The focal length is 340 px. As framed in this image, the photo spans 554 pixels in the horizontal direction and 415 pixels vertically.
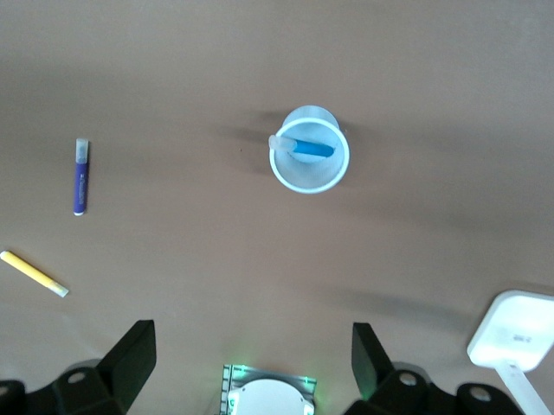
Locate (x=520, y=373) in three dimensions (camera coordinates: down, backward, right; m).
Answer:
(0.281, -0.564, 0.410)

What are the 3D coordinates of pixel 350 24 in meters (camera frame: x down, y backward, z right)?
(-0.223, -0.402, 0.086)

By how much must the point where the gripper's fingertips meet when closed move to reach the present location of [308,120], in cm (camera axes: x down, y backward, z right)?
(-15.6, -20.3, 4.3)

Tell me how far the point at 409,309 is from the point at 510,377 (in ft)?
0.632

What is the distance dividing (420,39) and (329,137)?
0.522 feet

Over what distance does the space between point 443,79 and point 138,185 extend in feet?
1.510

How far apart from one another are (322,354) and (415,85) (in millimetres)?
510

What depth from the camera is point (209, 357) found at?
691 millimetres

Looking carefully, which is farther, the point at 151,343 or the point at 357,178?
the point at 357,178

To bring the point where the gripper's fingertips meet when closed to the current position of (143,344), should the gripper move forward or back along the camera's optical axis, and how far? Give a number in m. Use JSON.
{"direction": "back", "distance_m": 0.027}

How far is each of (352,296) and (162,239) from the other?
0.343m

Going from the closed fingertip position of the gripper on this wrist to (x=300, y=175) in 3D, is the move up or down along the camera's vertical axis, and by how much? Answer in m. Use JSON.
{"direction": "up", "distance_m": 0.103}

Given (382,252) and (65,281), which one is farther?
(65,281)

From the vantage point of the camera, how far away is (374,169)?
0.479 meters

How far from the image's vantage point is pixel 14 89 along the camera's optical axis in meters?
0.479

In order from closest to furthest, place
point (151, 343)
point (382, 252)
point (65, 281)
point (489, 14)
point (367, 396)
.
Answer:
point (367, 396)
point (151, 343)
point (489, 14)
point (382, 252)
point (65, 281)

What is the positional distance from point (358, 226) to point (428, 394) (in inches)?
16.97

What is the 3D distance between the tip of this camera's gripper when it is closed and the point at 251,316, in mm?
486

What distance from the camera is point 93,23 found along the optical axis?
0.430m

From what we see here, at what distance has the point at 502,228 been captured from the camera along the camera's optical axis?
50.0 centimetres

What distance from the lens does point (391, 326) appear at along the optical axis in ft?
1.987

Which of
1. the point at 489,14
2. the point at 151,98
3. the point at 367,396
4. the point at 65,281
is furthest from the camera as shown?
the point at 65,281

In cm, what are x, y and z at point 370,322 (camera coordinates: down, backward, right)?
(20.8, -60.8, 16.7)

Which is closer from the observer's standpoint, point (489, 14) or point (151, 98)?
point (489, 14)

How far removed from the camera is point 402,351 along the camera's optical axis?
0.631 meters

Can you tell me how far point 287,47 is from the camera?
1.378ft

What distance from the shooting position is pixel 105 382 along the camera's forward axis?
112 mm
